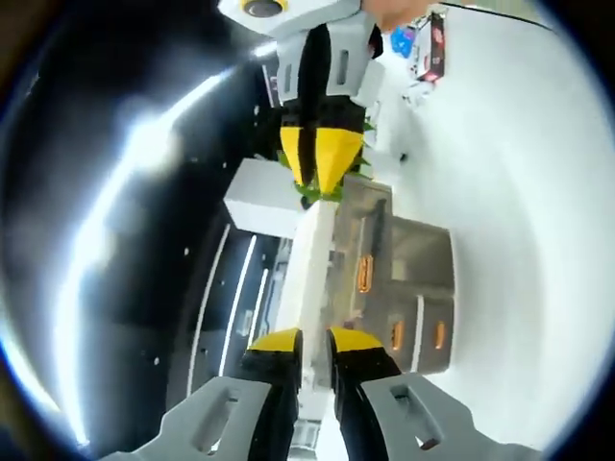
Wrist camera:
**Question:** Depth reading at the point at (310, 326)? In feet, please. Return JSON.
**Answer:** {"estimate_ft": 0.7}

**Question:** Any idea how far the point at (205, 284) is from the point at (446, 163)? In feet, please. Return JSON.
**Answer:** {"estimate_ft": 11.9}

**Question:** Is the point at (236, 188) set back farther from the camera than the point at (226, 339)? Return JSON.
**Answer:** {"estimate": false}

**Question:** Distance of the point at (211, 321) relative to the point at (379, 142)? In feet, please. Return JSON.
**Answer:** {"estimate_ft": 13.1}

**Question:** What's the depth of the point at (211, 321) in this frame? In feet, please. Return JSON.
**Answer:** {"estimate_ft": 11.0}

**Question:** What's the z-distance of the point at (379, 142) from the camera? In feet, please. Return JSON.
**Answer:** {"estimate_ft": 2.7}

